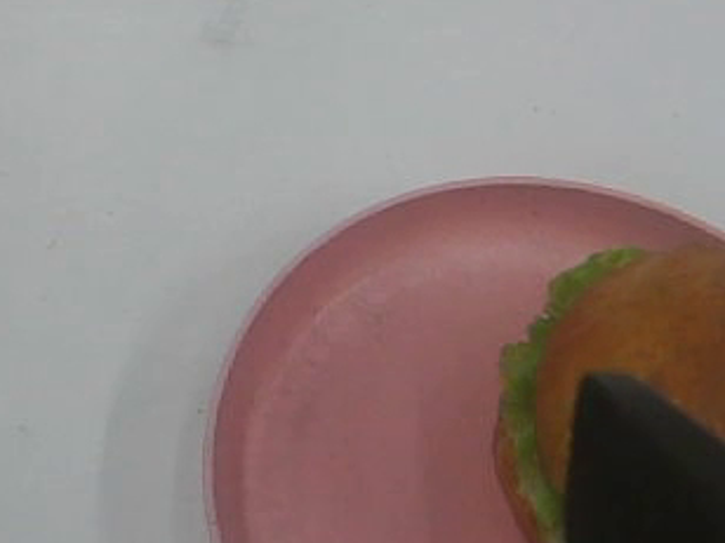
> How far from the camera would you say the surface at x=48, y=76 is? Roughly is fine. Answer in a sentence.
That's 47 cm.
> Please report the distance between the lens and the surface at x=528, y=346. Roughly is fine. Answer in a sentence.
I'd estimate 35 cm.
> Is the surface at x=420, y=344 more in the foreground than the surface at x=173, y=27? (yes/no)
yes
> Camera distance of the surface at x=149, y=306? Roughly is fine. Tell me briefly.
41 cm.
> Range to the surface at x=486, y=186? Roughly is fine. Tell me briefly.
Looks like 41 cm.
> If I'm looking through this camera, how far away is the surface at x=276, y=255? Roughly is fine. Tell me briefly.
43 cm, roughly.
